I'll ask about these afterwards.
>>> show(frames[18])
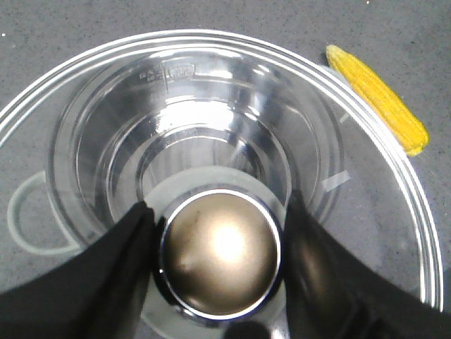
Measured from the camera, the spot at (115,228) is 9.7 cm away.
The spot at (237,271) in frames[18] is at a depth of 10.4 cm.
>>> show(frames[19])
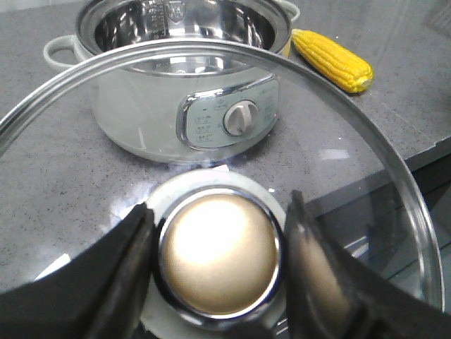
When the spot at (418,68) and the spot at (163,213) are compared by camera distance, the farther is the spot at (418,68).
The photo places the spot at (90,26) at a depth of 38.5 cm.
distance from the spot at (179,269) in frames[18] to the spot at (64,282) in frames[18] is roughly 4.0 cm
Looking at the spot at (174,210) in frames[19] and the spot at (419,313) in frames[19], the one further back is the spot at (174,210) in frames[19].
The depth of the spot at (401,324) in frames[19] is 6.1 cm.
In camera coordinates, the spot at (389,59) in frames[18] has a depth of 52.4 cm.
